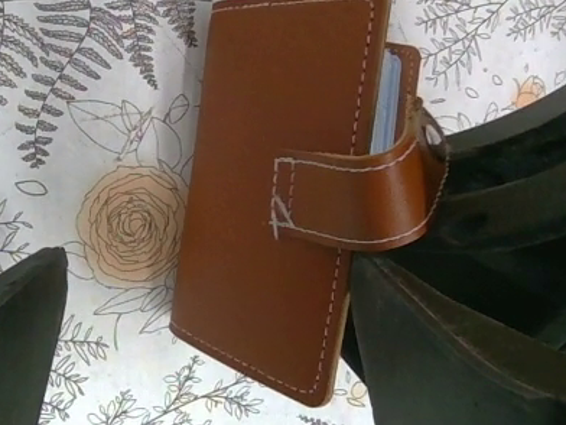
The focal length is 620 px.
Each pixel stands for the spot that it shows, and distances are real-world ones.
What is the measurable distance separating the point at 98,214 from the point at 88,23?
2.31 inches

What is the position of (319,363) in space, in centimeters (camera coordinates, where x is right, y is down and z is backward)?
(0.8, 3.7, -15.6)

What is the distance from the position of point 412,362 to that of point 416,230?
3.6 cm

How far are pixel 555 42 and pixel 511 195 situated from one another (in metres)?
0.18

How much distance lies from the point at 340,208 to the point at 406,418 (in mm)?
47

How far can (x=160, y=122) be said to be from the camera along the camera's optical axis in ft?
0.65

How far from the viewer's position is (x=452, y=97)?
25.9 centimetres

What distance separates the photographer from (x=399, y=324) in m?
0.12

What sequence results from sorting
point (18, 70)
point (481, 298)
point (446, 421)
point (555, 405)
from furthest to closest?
point (18, 70) → point (481, 298) → point (446, 421) → point (555, 405)

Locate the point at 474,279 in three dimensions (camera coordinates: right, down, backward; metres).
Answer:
(0.043, 0.015, -0.146)

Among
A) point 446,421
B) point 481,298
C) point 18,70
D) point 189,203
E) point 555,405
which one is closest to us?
point 555,405

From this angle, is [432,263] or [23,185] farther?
[23,185]

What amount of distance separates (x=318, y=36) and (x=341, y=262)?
2.27 inches

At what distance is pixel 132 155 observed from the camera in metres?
0.19

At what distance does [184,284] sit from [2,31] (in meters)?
0.09

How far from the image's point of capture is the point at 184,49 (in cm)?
19.7

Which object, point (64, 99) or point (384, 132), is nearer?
point (384, 132)

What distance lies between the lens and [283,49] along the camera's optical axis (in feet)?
0.55

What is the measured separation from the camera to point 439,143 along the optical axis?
0.486 feet

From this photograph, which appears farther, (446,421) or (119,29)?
(119,29)

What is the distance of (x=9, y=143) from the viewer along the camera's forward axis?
0.571 ft

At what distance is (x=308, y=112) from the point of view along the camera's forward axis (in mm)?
161

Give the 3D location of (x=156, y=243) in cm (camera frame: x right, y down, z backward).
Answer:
(-4.2, 1.0, -20.2)
